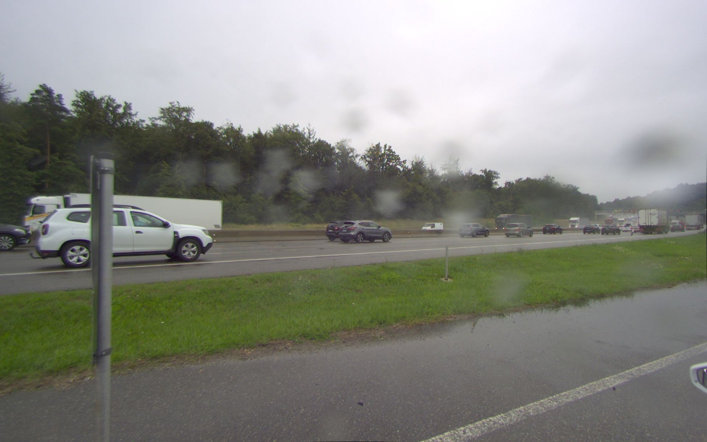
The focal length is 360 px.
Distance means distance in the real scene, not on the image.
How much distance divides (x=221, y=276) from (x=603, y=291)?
8.30m

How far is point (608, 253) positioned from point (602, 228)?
148ft

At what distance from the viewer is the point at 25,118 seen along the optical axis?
76859 mm

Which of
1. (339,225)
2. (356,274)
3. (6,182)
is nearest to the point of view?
(356,274)

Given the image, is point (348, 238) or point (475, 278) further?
point (348, 238)

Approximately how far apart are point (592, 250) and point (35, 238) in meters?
20.8

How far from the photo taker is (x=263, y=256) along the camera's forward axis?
12.0m

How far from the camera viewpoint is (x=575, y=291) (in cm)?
769

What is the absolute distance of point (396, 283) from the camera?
855 cm

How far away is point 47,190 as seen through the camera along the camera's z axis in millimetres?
58405

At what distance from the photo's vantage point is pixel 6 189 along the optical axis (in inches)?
2005

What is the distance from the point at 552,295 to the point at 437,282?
8.61 feet

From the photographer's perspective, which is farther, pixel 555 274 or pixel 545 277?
pixel 555 274

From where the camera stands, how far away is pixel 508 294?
7141 millimetres

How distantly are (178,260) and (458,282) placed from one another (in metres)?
7.86

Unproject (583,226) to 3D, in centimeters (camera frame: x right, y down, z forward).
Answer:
(3787, 48, 6042)

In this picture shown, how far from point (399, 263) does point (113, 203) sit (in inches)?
1360

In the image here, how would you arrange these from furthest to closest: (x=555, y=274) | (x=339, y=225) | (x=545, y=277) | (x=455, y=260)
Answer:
(x=339, y=225) > (x=455, y=260) > (x=555, y=274) > (x=545, y=277)

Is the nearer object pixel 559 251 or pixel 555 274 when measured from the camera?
pixel 555 274

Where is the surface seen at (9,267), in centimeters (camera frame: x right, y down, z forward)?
(-842, 103, 881)

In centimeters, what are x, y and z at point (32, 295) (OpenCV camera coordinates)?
(-491, 104, 551)

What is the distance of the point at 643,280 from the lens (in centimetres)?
930

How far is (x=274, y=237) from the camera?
2919cm
